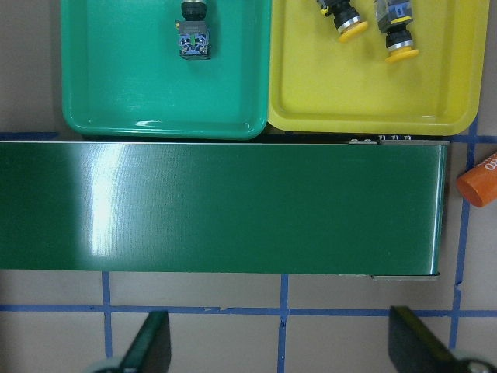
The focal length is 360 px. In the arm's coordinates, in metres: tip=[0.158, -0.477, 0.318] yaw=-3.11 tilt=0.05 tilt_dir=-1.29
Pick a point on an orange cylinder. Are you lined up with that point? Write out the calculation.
Orange cylinder: pixel (477, 186)
Where the gripper would land: (264, 222)
Error right in the image ≈ 0.265 m
Error up in the image ≈ 0.036 m
Image right, in the arm's axes = (cos(yaw), sin(yaw)) = (cos(-3.11), sin(-3.11)) = (-1.000, -0.032)
Image up, in the arm's axes = (-sin(yaw), cos(yaw)) = (0.032, -1.000)
Move = error right · image right + error up · image up = 0.265 · (-1.000, -0.032) + 0.036 · (0.032, -1.000) = (-0.264, -0.044) m
Target = tip + move = (0.158, -0.477) + (-0.264, -0.044) = (-0.106, -0.521) m
Length of the move = √((-0.264)² + (-0.044)²) = 0.268 m
Lined up (within 0.02 m)? 0.268 ≥ 0.02, so no
